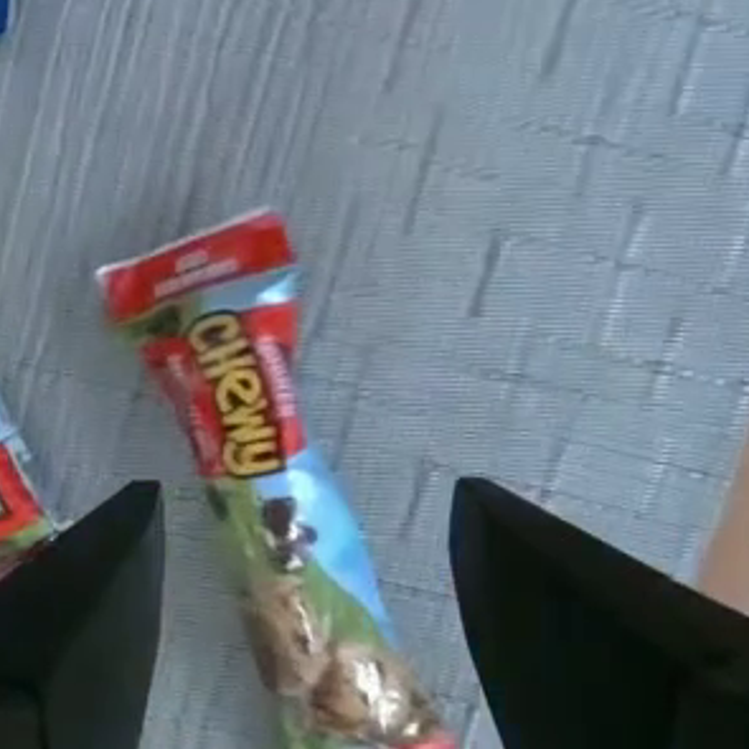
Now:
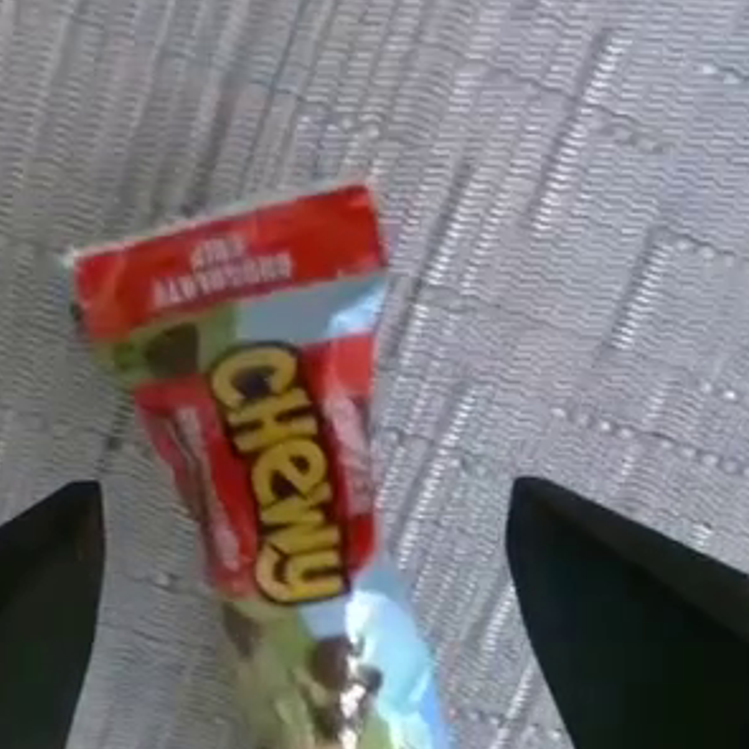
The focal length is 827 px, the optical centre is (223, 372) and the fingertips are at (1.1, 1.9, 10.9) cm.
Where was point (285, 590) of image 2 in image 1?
[241, 468]
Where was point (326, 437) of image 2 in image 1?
[261, 368]
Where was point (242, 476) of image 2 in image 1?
[209, 395]
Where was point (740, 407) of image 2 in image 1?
[577, 352]
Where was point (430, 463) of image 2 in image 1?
[354, 401]
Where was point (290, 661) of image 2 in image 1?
[249, 517]
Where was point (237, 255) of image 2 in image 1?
[203, 262]
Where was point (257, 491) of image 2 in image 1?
[219, 404]
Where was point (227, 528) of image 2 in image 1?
[203, 432]
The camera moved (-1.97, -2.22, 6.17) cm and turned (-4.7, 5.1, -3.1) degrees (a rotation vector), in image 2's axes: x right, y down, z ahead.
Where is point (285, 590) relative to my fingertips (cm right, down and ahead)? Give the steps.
Match in image 1: (241, 468)
Lens distortion: small
Without the rotation = (241, 468) rotated by (4.7, -5.1, 3.1) degrees = (164, 399)
Shift in y = 399 - 590 = -191 px
Pixels from centre = 399 - 372 = 27 px
Depth = (focal length · move down - pixels from centre · move ahead) / shift = (827 · (-2.22) - 27 · 6.17) / (-191) = (-1835.94 - 166.59) / (-191) = -2002.53 / (-191) = 10.5 cm
Right of the camera = (x - centre x) · depth / focal length = (285 - 223) · 10.5 / 827 = 0.8 cm
Down from the camera = (y - centre y) · depth / focal length = (590 - 372) · 10.5 / 827 = 2.8 cm
From the fingertips = (right, down, depth) - fingertips = (0.8, 2.8, 10.5) - (1.1, 1.9, 10.9) = (-0.3, 0.9, -0.4) cm
Would closing now pinch that exact spot? yes
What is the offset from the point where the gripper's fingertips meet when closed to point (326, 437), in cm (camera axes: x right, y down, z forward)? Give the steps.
Match in image 1: (261, 368)
Lens distortion: small
Without the rotation = (261, 368) rotated by (4.7, -5.1, 3.1) degrees = (189, 300)
Shift in x = 189 - 326 = -137 px
Pixels from centre = 189 - 223 = -34 px
Depth = (focal length · move right - pixels from centre · move ahead) / shift = (827 · (-1.97) - (-34) · 6.17) / (-137) = (-1629.19 - (-209.78)) / (-137) = -1419.41 / (-137) = 10.4 cm
Right of the camera = (x - centre x) · depth / focal length = (326 - 223) · 10.4 / 827 = 1.3 cm
Down from the camera = (y - centre y) · depth / focal length = (437 - 372) · 10.4 / 827 = 0.8 cm
From the fingertips = (right, down, depth) - fingertips = (1.3, 0.8, 10.4) - (1.1, 1.9, 10.9) = (0.2, -1.1, -0.5) cm
Would closing now pinch that exact spot? maybe
